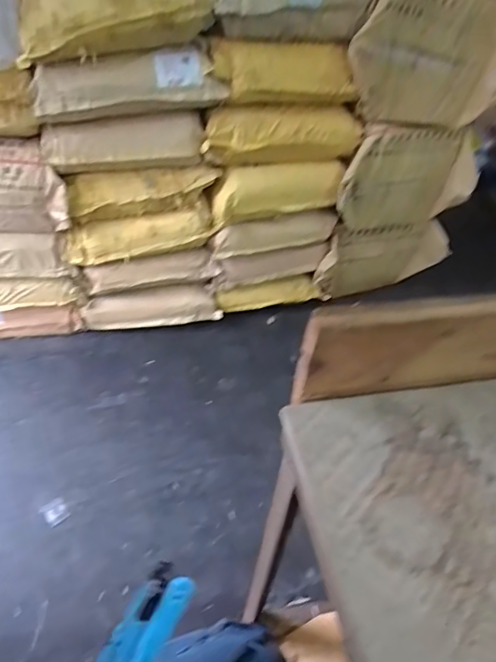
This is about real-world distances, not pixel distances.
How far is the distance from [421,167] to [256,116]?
503 mm

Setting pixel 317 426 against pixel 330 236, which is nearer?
pixel 317 426

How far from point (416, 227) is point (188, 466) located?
3.305 ft

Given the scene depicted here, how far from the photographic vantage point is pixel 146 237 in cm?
128.5

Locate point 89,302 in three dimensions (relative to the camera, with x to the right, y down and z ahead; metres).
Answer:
(-0.474, -0.085, 1.365)

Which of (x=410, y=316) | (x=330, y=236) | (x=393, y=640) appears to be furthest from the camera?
(x=330, y=236)

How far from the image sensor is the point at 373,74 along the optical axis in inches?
42.35

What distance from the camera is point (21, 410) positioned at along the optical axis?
1.237m

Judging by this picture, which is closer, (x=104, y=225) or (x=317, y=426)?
(x=317, y=426)

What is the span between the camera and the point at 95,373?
1.352 metres

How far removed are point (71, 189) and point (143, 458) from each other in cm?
72.2

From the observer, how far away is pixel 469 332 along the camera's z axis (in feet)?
1.251

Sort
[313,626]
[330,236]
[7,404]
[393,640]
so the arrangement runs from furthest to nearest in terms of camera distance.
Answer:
[330,236] → [7,404] → [313,626] → [393,640]

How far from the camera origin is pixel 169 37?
996mm

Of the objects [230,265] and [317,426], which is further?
[230,265]

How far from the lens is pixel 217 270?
1386 millimetres

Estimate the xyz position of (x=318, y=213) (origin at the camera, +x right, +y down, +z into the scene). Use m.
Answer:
(0.211, -0.352, 1.368)

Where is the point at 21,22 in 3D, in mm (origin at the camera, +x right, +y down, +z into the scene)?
(-484, -660, 978)

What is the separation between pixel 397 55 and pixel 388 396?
3.402 ft

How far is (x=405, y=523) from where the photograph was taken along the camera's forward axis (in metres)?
0.335

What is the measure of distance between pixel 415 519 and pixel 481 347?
16.2 centimetres

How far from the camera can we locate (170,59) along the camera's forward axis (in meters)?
1.031

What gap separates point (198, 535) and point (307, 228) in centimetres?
89.6
